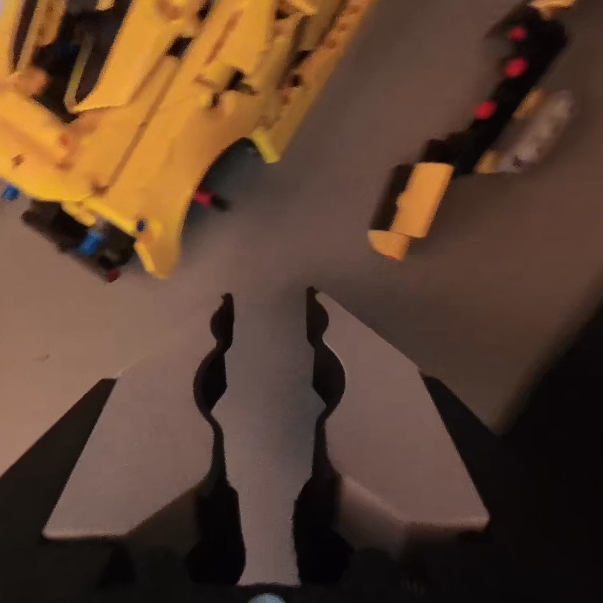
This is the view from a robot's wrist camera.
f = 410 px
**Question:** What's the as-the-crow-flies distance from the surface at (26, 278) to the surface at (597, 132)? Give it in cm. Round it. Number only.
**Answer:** 25

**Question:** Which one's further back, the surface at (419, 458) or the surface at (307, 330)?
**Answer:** surface at (307, 330)

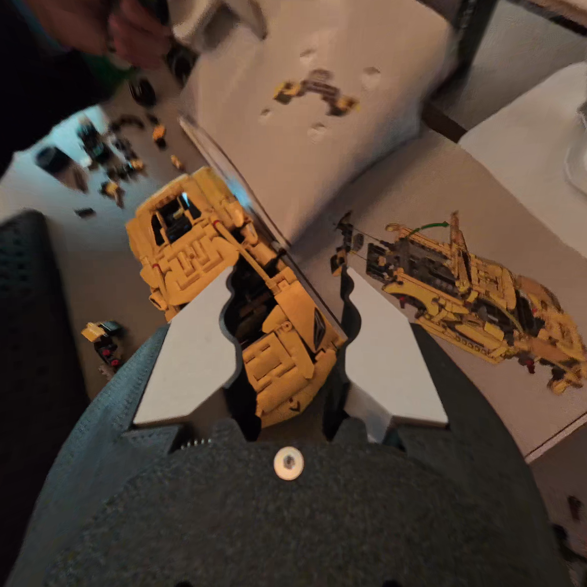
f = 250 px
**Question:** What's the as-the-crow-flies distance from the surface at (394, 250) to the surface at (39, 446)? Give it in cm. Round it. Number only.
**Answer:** 38

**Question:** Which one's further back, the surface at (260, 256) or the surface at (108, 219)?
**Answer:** surface at (108, 219)

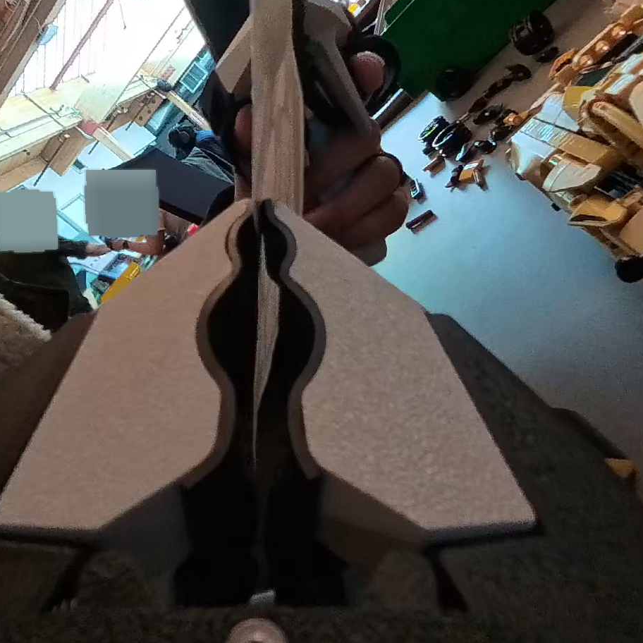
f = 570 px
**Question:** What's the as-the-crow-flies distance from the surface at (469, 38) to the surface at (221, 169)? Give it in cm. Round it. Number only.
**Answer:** 242

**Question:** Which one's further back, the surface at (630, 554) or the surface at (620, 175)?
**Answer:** surface at (620, 175)

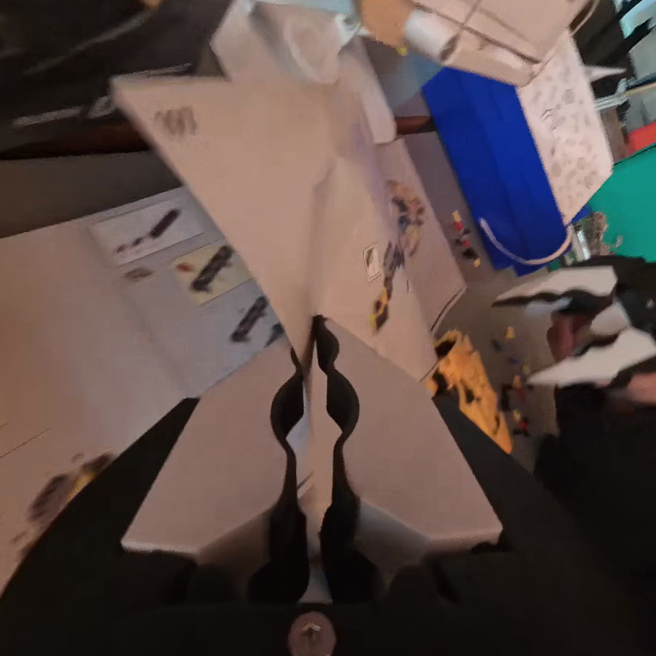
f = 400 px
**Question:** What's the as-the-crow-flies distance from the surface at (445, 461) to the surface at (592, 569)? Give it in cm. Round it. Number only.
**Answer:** 3

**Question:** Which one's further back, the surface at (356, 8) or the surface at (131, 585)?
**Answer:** surface at (356, 8)

